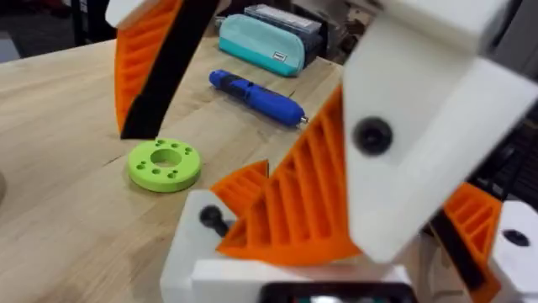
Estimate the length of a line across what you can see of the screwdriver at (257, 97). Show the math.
Physical size ≈ 4.3 cm
Endpoints: (252, 108), (263, 87)
Size in the image = √((263 - 252)² + (108 - 87)²) = 24 px
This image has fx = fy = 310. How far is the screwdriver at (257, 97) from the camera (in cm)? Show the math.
Depth = focal length × physical size / size in the image = 310 × 4.3 / 24 = 55.5 cm
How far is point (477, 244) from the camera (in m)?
0.17
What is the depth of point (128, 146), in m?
0.41
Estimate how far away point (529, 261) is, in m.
0.13
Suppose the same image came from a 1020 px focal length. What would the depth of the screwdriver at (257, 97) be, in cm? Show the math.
Depth = focal length × physical size / size in the image = 1020 × 4.3 / 24 = 182.8 cm
